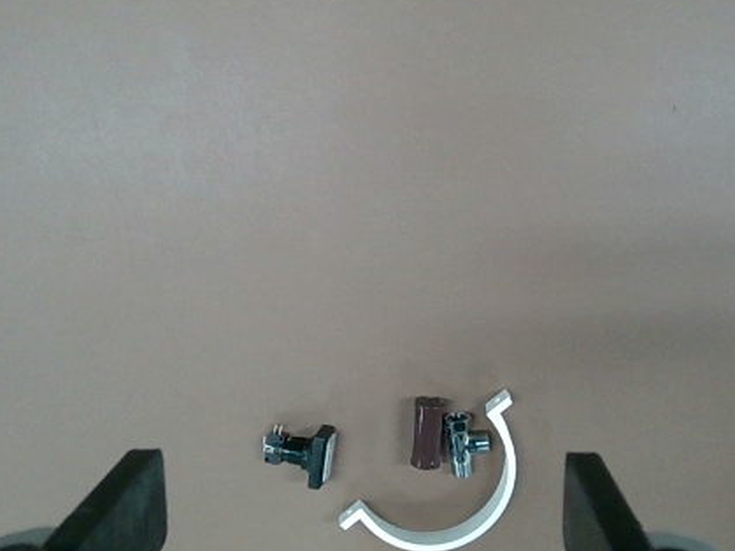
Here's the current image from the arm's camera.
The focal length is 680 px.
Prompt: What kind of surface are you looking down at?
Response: It's a plain, smooth, greyish-beige surface.

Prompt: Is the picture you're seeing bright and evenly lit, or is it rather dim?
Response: It's rather dim and muted, though the objects can still be made out.

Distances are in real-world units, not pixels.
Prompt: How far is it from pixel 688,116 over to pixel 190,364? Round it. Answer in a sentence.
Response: The distance from pixel 688,116 to pixel 190,364 is 52 cm.

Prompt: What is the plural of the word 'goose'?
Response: The plural of 'goose' is 'geese'.

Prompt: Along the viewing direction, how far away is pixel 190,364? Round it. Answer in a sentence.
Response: Pixel 190,364 sits 65 cm from the camera.

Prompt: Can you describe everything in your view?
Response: A few small objects lie near the bottom of a plain surface: a white curved piece, a dark brownish cylinder, a shiny metal fitting beside it, and another metal fitting with a dark, flat end off to the left. Two dark gripper fingers show at the lower left and lower right. The rest of the view is empty.

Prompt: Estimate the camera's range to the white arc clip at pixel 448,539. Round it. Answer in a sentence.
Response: The picture puts the white arc clip at pixel 448,539 at a depth of 65 cm.

